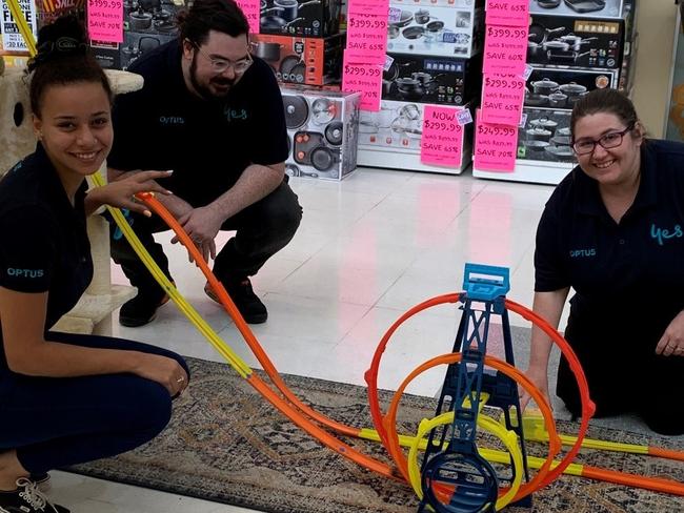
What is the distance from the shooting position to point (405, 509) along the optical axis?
6.70ft

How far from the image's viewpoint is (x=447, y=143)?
4.68 meters

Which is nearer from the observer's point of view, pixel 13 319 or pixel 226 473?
pixel 13 319

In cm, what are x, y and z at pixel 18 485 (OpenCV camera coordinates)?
(-57, 40, 185)

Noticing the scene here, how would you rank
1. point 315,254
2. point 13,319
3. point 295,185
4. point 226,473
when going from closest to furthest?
point 13,319
point 226,473
point 315,254
point 295,185

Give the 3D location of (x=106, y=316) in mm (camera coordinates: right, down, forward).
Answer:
(-574, 148, 2564)

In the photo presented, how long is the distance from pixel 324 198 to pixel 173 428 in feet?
6.87

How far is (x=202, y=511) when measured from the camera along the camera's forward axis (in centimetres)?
203

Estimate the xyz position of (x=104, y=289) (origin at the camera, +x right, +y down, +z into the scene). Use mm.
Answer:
(-575, 80, 2545)

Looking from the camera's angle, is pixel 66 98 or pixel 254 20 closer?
pixel 66 98

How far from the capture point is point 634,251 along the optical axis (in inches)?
88.1

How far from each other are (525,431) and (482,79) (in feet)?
8.70

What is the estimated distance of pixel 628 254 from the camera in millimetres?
2240

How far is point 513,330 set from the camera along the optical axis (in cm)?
301

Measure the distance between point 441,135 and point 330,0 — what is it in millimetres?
784

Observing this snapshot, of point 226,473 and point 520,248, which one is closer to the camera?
point 226,473

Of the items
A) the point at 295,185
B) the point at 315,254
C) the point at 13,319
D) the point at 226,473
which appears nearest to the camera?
the point at 13,319

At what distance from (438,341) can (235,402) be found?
0.69m

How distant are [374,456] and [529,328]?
3.13 ft

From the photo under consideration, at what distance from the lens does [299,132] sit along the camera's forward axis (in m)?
4.61

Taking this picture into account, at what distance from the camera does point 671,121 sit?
481cm

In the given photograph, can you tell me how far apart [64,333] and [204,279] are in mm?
1370

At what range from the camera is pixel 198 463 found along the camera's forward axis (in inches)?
86.4
